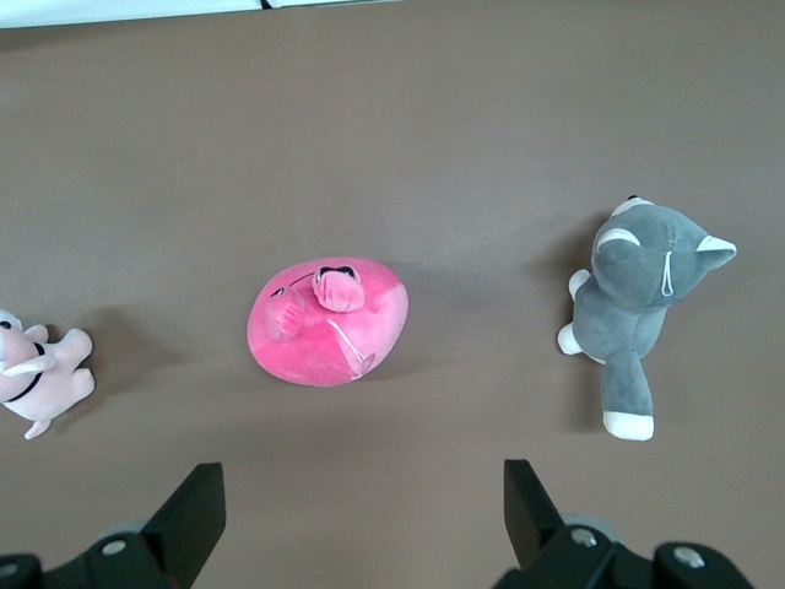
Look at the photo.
Determine if the pink toy at (328, 318) is positioned left of the end effector.
A. Yes
B. No
A
Would moving the gripper 600 mm in its pointing direction leave it still before the pink toy at (328, 318)?
A. No
B. Yes
A
